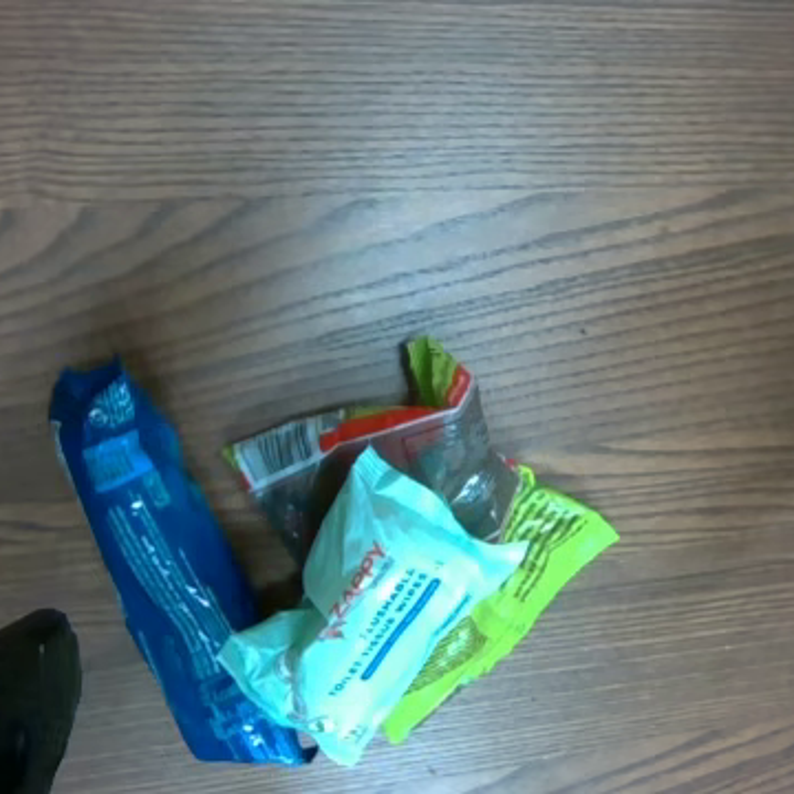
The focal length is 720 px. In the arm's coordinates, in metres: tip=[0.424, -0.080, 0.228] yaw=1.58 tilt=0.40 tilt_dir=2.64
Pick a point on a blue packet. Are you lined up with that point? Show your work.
Blue packet: pixel (181, 585)
Where the gripper would land: (341, 429)
Error right in the image ≈ -0.064 m
Error up in the image ≈ -0.061 m
Image right, in the arm's axes = (cos(yaw), sin(yaw)) = (cos(1.58), sin(1.58)) = (-0.009, 1.000)
Image up, in the arm's axes = (-sin(yaw), cos(yaw)) = (-1.000, -0.009)
Move = error right * image right + error up * image up = -0.064 * (-0.009, 1.000) + (-0.061) * (-1.000, -0.009) = (0.062, -0.063) m
New position = tip + move = (0.424, -0.080) + (0.062, -0.063) = (0.486, -0.143) m
Distance to move = sqrt(0.062^2 + (-0.063)^2) = 0.088 m
Lined up (within 0.02 m)? 0.088 >= 0.02, so no
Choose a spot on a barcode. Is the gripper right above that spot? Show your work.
Barcode: pixel (279, 451)
Where the gripper would land: (341, 429)
Error right in the image ≈ -0.025 m
Error up in the image ≈ -0.011 m
Image right, in the arm's axes = (cos(yaw), sin(yaw)) = (cos(1.58), sin(1.58)) = (-0.009, 1.000)
Image up, in the arm's axes = (-sin(yaw), cos(yaw)) = (-1.000, -0.009)
Move = error right * image right + error up * image up = -0.025 * (-0.009, 1.000) + (-0.011) * (-1.000, -0.009) = (0.011, -0.025) m
New position = tip + move = (0.424, -0.080) + (0.011, -0.025) = (0.435, -0.105) m
Distance to move = sqrt(0.011^2 + (-0.025)^2) = 0.027 m
Lined up (within 0.02 m)? 0.027 >= 0.02, so no
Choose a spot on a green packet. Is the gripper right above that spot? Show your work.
Green packet: pixel (554, 521)
Where the gripper would land: (341, 429)
Error right in the image ≈ 0.103 m
Error up in the image ≈ -0.051 m
Image right, in the arm's axes = (cos(yaw), sin(yaw)) = (cos(1.58), sin(1.58)) = (-0.009, 1.000)
Image up, in the arm's axes = (-sin(yaw), cos(yaw)) = (-1.000, -0.009)
Move = error right * image right + error up * image up = 0.103 * (-0.009, 1.000) + (-0.051) * (-1.000, -0.009) = (0.050, 0.103) m
New position = tip + move = (0.424, -0.080) + (0.050, 0.103) = (0.474, 0.023) m
Distance to move = sqrt(0.050^2 + 0.103^2) = 0.114 m
Lined up (within 0.02 m)? 0.114 >= 0.02, so no
